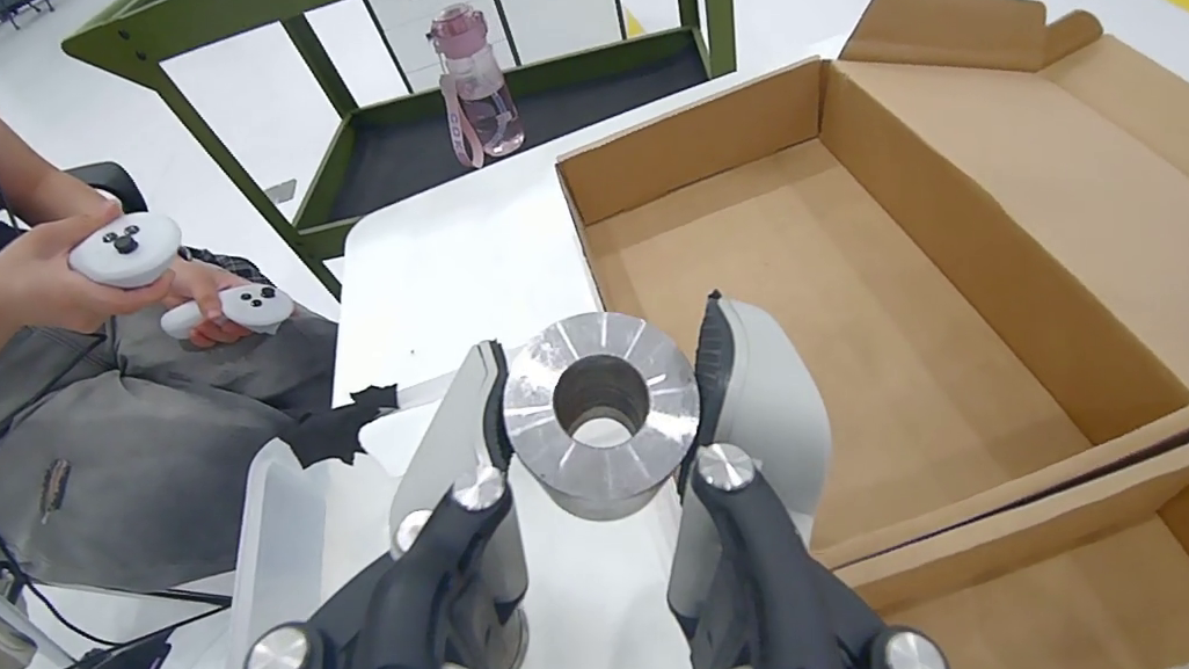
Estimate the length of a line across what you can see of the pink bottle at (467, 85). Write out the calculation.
True span ≈ 9.6 cm
Opposite edges: (442, 94), (503, 73)
Span in pixels = √((503 − 442)² + (94 − 73)²) = 65 px
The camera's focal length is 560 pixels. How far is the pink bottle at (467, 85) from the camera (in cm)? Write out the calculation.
Depth = focal length × true span / span in pixels = 560 × 9.6 / 65 = 82.7 cm
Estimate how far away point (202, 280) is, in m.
0.564
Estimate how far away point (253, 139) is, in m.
2.136
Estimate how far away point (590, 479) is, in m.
0.104
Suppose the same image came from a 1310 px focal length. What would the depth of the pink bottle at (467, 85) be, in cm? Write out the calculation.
Depth = focal length × true span / span in pixels = 1310 × 9.6 / 65 = 193.5 cm
